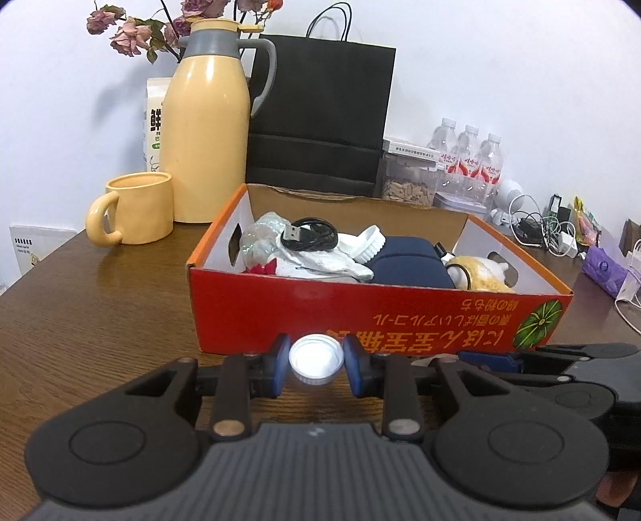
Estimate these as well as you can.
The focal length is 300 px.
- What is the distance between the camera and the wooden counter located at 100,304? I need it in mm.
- It's roughly 225 mm from the lens.
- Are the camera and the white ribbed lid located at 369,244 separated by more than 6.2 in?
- Yes.
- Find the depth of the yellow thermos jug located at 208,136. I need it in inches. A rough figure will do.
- Maybe 14 in.
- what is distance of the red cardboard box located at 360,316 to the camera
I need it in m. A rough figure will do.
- 0.19 m from the camera.
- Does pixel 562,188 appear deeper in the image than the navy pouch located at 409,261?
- Yes.
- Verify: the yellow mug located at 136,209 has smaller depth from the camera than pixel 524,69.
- Yes.
